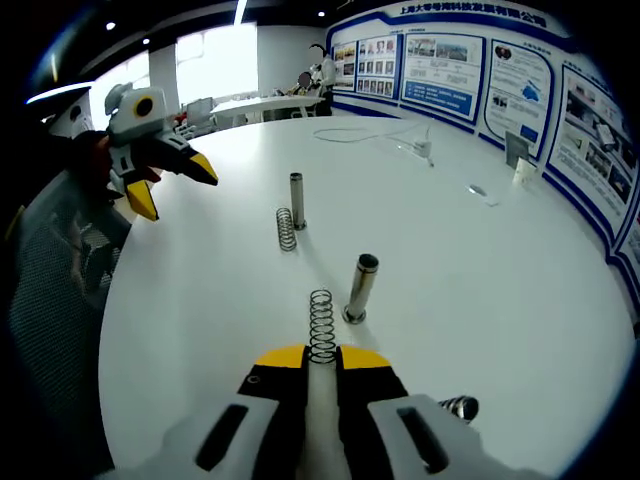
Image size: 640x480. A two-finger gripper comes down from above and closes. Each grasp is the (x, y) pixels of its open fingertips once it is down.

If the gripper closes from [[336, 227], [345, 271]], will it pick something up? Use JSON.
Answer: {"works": false, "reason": "misses"}

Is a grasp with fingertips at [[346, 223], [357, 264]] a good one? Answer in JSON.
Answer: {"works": false, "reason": "misses"}

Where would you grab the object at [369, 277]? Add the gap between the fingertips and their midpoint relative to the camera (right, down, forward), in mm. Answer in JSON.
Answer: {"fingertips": [[350, 266], [369, 327]], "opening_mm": 47, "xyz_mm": [22, 30, 127]}

